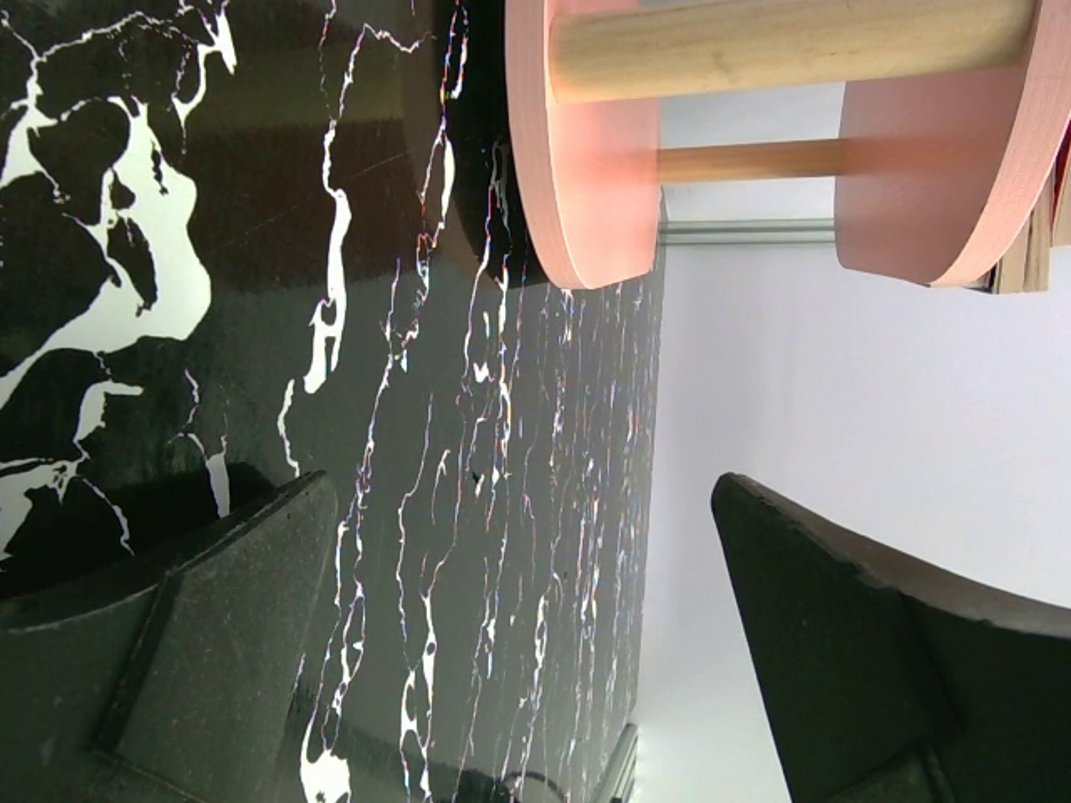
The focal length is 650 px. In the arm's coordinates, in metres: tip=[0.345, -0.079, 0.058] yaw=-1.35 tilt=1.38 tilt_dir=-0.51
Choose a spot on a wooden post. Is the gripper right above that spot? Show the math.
Wooden post: pixel (720, 46)
Where the gripper would land: (322, 478)
Offset right in the image ≈ 0.088 m
Offset up in the image ≈ 0.138 m
Image right, in the arm's axes = (cos(yaw), sin(yaw)) = (cos(-1.35), sin(-1.35)) = (0.219, -0.976)
Image up, in the arm's axes = (-sin(yaw), cos(yaw)) = (0.976, 0.219)
Move = offset right × image right + offset up × image up = 0.088 × (0.219, -0.976) + 0.138 × (0.976, 0.219) = (0.154, -0.056) m
Goal = tip + move = (0.345, -0.079) + (0.154, -0.056) = (0.499, -0.135) m
Length of the move = √(0.154² + (-0.056)²) = 0.164 m
Lined up (within 0.02 m)? 0.164 ≥ 0.02, so no
